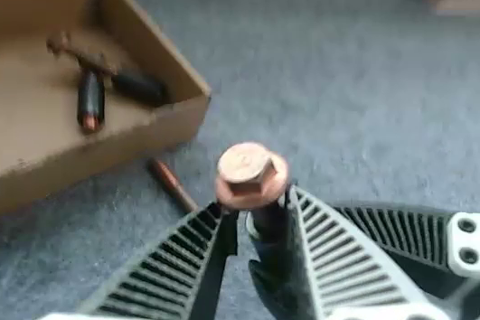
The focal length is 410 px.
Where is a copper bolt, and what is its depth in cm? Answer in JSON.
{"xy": [254, 174], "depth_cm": 10.5}
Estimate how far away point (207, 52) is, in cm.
39.0
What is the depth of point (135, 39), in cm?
33.7
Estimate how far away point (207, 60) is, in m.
0.38
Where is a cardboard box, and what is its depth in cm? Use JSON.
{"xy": [11, 124], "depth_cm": 27.7}
